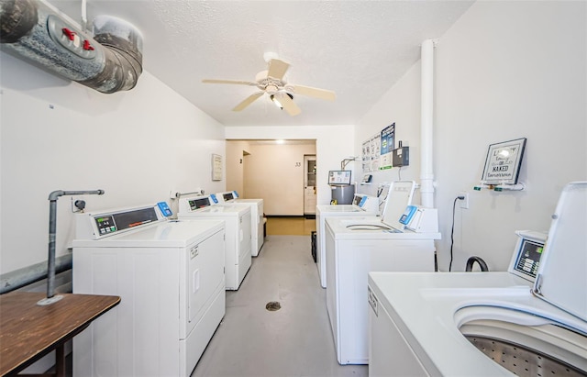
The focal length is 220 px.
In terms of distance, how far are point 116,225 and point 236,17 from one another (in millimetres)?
1602

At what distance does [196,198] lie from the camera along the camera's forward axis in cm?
288

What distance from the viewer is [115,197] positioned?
178 centimetres

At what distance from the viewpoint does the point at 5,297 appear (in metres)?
0.99

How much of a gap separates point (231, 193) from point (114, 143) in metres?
2.38

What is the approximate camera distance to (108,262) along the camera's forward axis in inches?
50.8

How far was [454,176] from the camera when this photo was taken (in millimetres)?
1502

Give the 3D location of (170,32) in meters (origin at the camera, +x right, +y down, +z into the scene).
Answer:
(-0.89, -1.13, 1.57)

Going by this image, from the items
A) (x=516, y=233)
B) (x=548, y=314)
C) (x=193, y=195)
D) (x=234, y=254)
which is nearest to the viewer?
(x=548, y=314)

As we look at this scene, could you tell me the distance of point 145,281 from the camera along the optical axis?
1.28 m

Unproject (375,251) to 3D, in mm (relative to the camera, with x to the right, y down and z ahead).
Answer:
(544, 419, 1437)

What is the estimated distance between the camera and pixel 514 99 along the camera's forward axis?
108 cm

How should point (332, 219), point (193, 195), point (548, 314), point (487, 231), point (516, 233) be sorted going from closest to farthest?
point (548, 314)
point (516, 233)
point (487, 231)
point (332, 219)
point (193, 195)

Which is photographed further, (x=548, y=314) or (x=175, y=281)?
(x=175, y=281)

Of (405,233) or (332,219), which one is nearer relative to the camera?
(405,233)

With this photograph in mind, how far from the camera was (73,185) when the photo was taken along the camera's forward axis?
4.77 ft

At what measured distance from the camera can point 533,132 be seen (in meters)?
1.00

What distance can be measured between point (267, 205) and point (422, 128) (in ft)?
19.2

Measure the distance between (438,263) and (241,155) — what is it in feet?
17.2

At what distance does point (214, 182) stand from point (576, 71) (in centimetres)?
390

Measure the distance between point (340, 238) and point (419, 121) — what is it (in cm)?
135

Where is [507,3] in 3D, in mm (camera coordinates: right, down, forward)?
(1093, -946, 1107)
